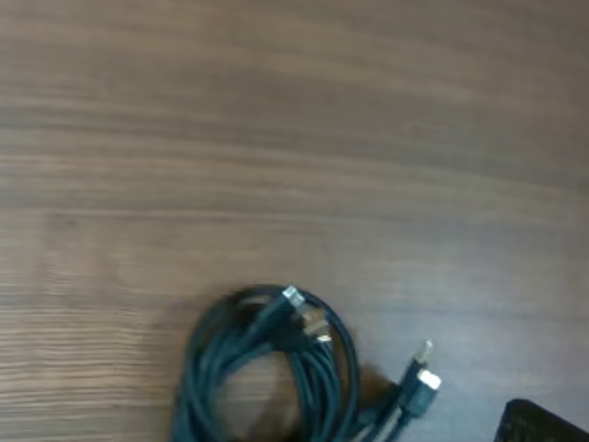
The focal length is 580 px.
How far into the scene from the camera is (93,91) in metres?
0.320

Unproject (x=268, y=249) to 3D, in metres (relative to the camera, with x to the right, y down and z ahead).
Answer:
(-0.017, 0.017, 0.350)

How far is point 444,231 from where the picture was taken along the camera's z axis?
1.331 feet

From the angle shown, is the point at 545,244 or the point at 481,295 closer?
the point at 481,295

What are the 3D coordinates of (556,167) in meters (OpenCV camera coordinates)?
(0.195, -0.040, 0.456)

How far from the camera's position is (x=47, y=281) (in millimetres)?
295

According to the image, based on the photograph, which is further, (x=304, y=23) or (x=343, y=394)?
(x=304, y=23)

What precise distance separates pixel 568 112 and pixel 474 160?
103 mm

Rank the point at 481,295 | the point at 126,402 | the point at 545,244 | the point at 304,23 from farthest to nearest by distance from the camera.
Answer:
the point at 545,244 > the point at 481,295 > the point at 304,23 > the point at 126,402

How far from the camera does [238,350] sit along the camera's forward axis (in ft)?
1.013

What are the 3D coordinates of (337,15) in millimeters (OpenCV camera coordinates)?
(28, -140, 396)

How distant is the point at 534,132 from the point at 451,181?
3.55 inches

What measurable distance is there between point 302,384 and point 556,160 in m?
0.266

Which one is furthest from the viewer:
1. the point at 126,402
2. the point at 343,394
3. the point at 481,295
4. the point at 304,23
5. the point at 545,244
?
the point at 545,244

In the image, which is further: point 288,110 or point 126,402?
point 288,110

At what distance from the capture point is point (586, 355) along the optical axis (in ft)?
1.448

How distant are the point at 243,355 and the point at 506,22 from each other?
32.9cm

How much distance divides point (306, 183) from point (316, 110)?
5.0 cm

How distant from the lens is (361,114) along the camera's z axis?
392mm

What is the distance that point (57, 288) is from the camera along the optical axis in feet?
0.973

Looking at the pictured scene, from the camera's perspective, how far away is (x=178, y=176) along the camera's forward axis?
13.13 inches

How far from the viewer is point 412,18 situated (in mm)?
422

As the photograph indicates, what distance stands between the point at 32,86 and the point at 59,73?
1.7 cm
